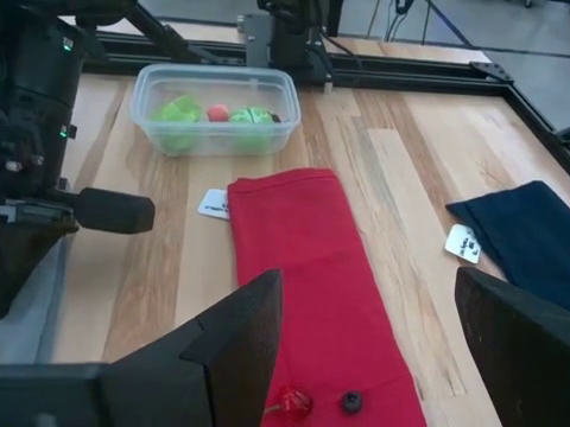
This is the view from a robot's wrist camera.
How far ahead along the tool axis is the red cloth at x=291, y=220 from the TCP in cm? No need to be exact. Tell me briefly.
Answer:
Approximately 25 cm.
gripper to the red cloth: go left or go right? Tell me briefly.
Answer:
Looks like left.
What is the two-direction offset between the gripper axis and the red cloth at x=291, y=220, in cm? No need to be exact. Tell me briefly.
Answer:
The gripper should go 5 cm left and 8 cm down.
